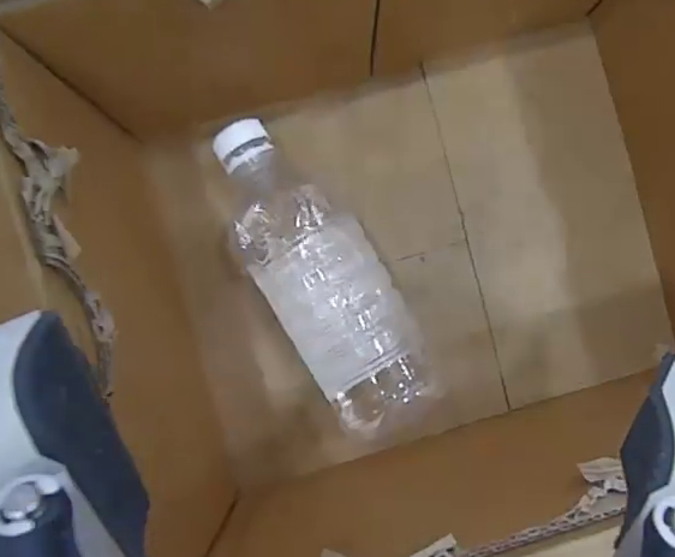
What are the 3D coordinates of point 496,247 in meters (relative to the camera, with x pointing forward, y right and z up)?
(0.354, 0.099, 0.019)

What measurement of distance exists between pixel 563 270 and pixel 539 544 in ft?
0.66

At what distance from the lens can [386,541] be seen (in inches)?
8.69

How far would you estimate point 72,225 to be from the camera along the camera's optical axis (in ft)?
0.74

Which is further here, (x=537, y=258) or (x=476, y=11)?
(x=537, y=258)

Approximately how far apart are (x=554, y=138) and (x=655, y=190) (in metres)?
0.07

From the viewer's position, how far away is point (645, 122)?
0.33m

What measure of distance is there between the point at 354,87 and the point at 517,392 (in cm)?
21.2

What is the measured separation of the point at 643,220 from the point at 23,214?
33.8cm

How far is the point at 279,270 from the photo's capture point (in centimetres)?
30.4

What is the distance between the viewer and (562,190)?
0.36 meters

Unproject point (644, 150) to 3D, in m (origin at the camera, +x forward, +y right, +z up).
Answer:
(0.337, 0.183, 0.076)

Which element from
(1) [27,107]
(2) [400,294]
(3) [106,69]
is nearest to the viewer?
(1) [27,107]

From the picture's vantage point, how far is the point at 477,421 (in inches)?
13.74

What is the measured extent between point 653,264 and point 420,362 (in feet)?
0.56

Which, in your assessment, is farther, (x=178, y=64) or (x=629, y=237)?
(x=629, y=237)

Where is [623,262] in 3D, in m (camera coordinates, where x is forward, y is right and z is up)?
(0.354, 0.181, 0.010)

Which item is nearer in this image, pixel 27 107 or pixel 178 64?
pixel 27 107

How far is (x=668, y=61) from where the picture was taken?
11.56 inches

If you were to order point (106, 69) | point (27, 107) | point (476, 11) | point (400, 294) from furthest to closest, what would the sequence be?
point (400, 294) → point (476, 11) → point (106, 69) → point (27, 107)

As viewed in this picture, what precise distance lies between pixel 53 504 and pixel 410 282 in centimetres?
28.8

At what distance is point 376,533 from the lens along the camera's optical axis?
0.23 m

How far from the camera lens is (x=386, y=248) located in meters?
0.35
